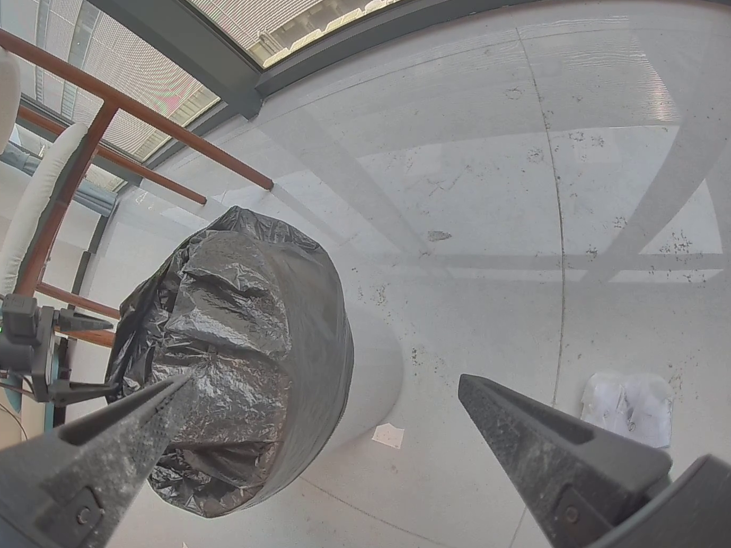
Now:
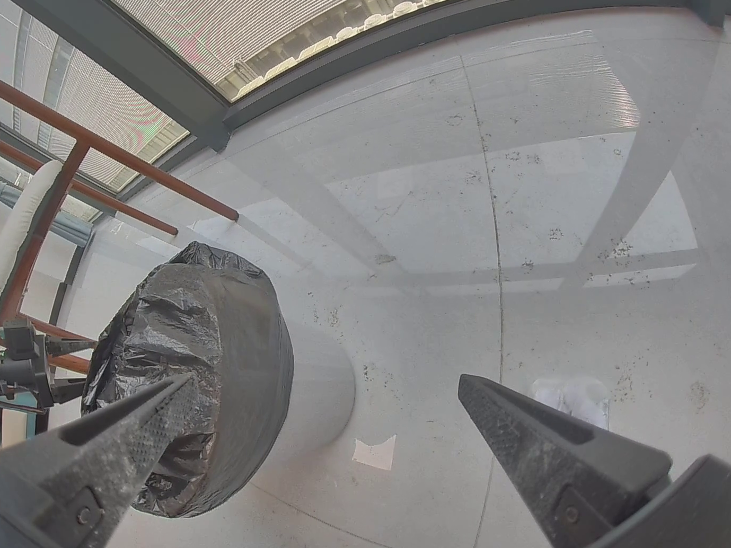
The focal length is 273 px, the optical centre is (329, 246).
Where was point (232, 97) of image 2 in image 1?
[265, 64]
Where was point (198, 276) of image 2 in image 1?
[256, 249]
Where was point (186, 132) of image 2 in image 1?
[216, 99]
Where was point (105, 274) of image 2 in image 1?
[130, 244]
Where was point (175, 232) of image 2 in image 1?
[203, 202]
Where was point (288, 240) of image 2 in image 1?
[329, 212]
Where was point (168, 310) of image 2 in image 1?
[219, 288]
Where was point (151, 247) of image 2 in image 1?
[176, 218]
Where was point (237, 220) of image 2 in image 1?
[271, 189]
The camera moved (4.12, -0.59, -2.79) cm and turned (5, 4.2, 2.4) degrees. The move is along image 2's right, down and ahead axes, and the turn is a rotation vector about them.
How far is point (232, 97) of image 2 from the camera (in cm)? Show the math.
Match in image 1: (265, 64)
Lens distortion: too large to triangulate
Depth ≈ 86.0 cm
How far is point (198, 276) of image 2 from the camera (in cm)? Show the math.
Match in image 1: (256, 249)
Lens distortion: too large to triangulate
Depth ≈ 19.7 cm
